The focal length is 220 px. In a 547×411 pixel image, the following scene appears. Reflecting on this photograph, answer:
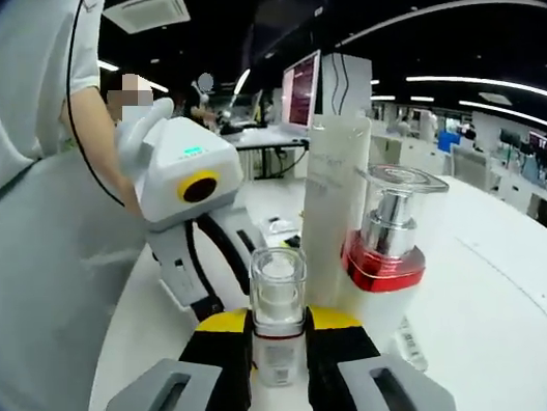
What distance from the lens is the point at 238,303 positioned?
22.4 cm

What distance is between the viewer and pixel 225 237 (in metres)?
0.168

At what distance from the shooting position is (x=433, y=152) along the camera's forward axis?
2015mm

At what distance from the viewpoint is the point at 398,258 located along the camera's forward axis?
82 mm

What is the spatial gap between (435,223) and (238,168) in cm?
45.4

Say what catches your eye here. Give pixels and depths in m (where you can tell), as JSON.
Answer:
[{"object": "small clear-capped bottle", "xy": [279, 310]}, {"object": "red-collared pump bottle", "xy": [386, 264], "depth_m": 0.082}]

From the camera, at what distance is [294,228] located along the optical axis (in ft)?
1.260

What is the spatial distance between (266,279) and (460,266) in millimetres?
347

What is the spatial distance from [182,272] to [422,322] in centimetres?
24.5

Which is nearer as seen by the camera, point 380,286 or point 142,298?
point 380,286

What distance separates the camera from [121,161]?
112 millimetres

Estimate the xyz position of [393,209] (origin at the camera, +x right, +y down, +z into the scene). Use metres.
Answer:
(0.049, 0.001, 0.080)

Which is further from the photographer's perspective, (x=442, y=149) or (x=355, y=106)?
(x=355, y=106)

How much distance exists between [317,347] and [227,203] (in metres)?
0.130

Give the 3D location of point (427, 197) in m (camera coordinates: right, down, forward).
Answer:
(0.457, -0.027, 0.539)

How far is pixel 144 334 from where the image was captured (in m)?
0.170

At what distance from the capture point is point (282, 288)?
92 mm

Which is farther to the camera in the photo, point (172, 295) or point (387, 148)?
point (387, 148)
